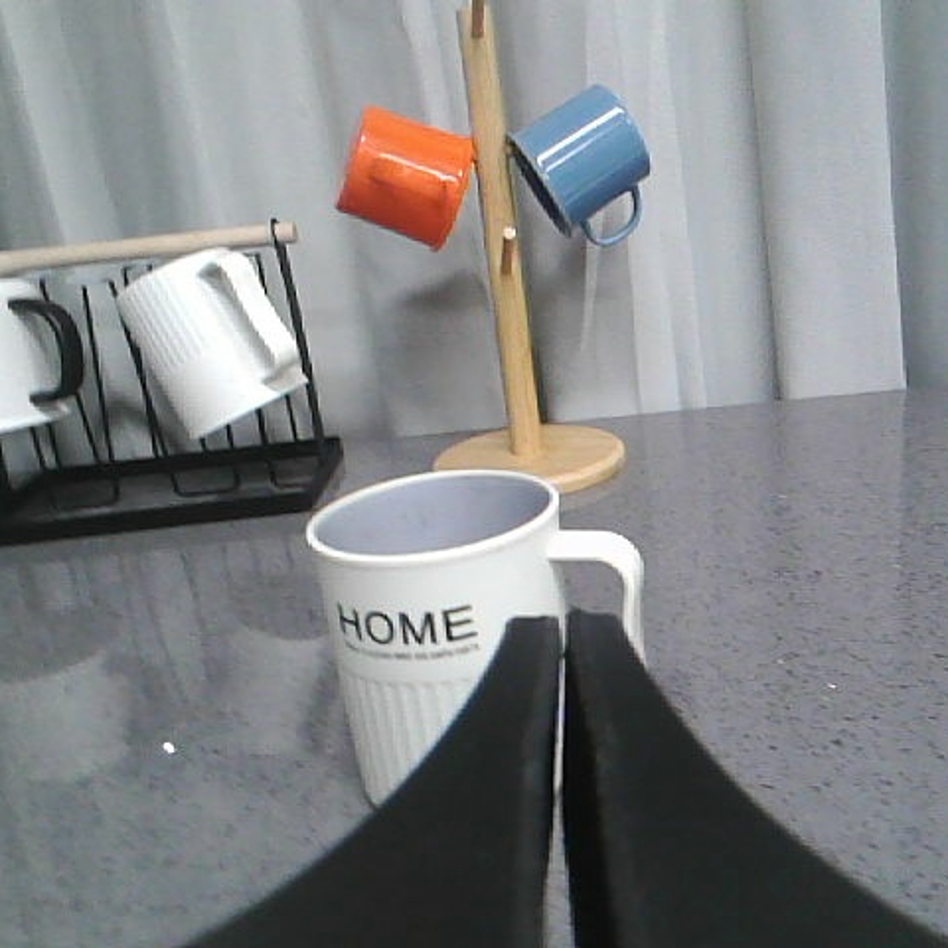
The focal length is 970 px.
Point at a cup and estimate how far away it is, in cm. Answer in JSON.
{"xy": [202, 320], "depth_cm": 58.8}
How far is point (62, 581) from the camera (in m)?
0.567
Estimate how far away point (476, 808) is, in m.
0.073
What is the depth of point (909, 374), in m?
0.787
